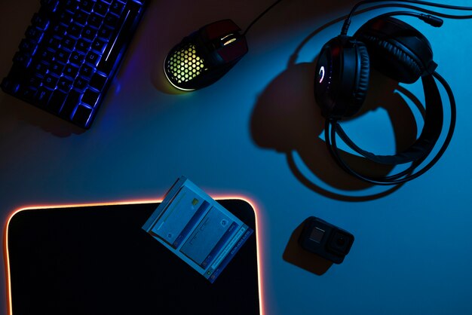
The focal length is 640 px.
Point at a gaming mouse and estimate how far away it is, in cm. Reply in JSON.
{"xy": [205, 55], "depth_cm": 86.4}
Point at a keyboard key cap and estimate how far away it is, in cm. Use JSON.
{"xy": [70, 104], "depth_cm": 88.9}
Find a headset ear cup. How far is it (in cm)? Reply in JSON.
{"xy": [341, 77], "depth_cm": 80.9}
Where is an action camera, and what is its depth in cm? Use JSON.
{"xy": [326, 240], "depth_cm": 90.2}
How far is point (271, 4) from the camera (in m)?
0.919
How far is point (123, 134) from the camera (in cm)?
92.2
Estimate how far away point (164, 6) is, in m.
0.924
